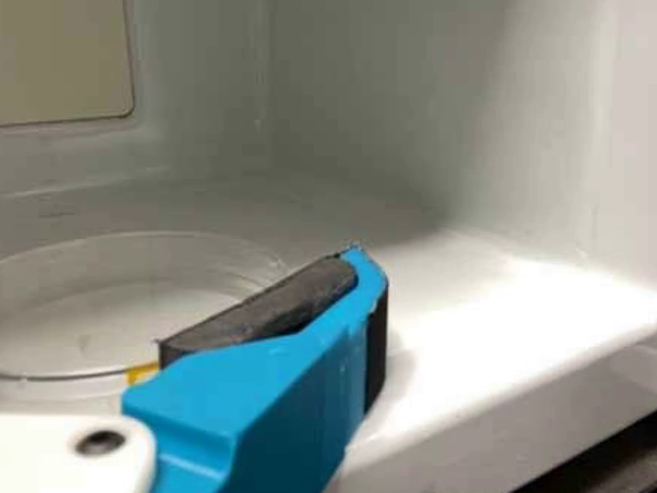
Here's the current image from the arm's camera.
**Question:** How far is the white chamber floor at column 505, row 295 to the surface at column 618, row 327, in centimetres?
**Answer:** 3.6 centimetres

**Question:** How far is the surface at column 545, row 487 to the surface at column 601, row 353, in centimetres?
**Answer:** 4.3 centimetres

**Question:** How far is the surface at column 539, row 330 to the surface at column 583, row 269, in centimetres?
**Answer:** 4.4 centimetres

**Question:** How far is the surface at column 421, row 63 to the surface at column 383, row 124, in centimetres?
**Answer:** 4.2 centimetres

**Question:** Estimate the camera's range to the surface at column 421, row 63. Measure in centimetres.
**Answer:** 28.6 centimetres

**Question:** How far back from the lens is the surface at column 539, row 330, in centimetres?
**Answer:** 20.2 centimetres

